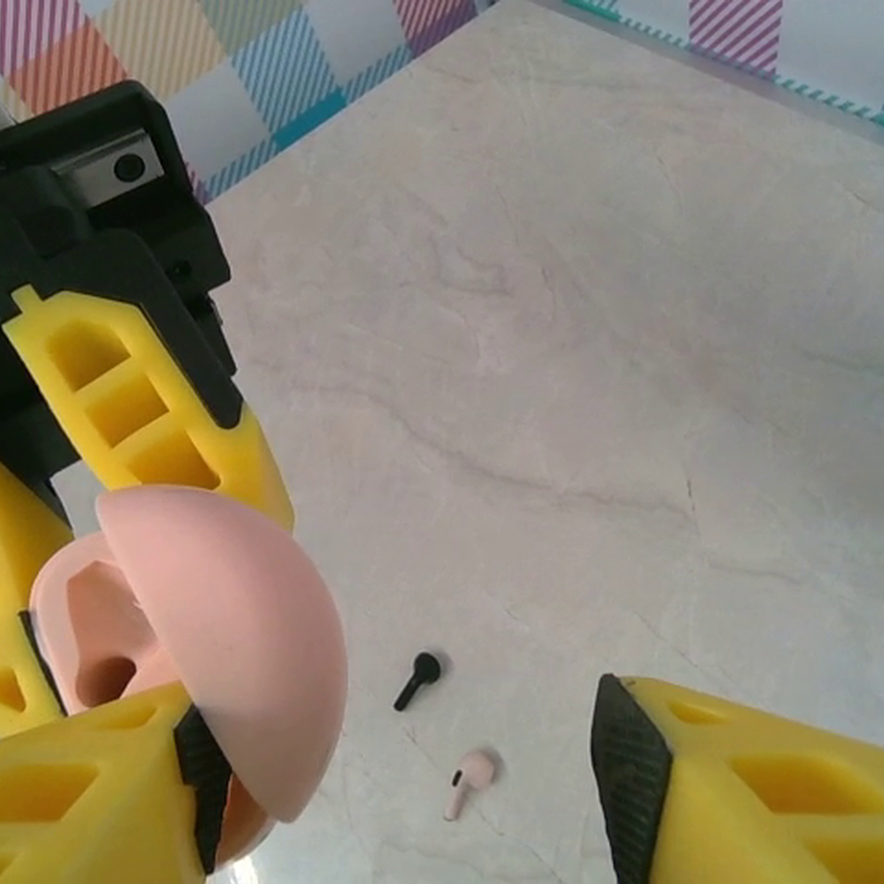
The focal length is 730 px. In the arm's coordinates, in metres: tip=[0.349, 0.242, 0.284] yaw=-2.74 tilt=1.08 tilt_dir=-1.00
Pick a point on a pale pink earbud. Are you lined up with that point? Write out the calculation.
Pale pink earbud: pixel (477, 768)
Where the gripper would land if lowered vertically: (593, 866)
Error right in the image ≈ -0.047 m
Error up in the image ≈ 0.042 m
Image right, in the arm's axes = (cos(yaw), sin(yaw)) = (cos(-2.74), sin(-2.74)) = (-0.920, -0.391)
Image up, in the arm's axes = (-sin(yaw), cos(yaw)) = (0.391, -0.920)
Move = error right · image right + error up · image up = -0.047 · (-0.920, -0.391) + 0.042 · (0.391, -0.920) = (0.060, -0.020) m
Goal = tip + move = (0.349, 0.242) + (0.060, -0.020) = (0.409, 0.222) m
Length of the move = √(0.060² + (-0.020)²) = 0.063 m
Lined up (within 0.02 m)? 0.063 ≥ 0.02, so no
